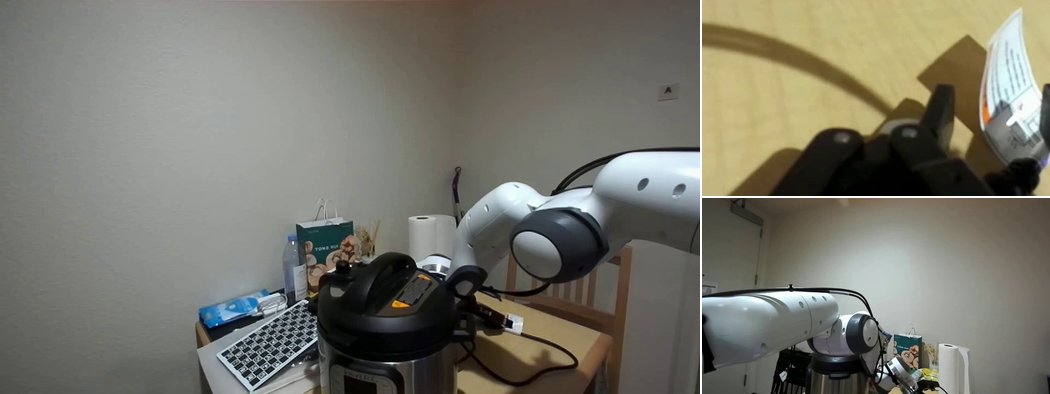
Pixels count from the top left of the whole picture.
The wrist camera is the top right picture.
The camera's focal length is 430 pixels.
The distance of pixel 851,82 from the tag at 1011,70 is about 0.065 m.
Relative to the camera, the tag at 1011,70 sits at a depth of 0.168 m.
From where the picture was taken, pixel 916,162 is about 0.109 m away.
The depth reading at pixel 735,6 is 0.181 m.
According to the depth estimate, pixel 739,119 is 0.152 m from the camera.
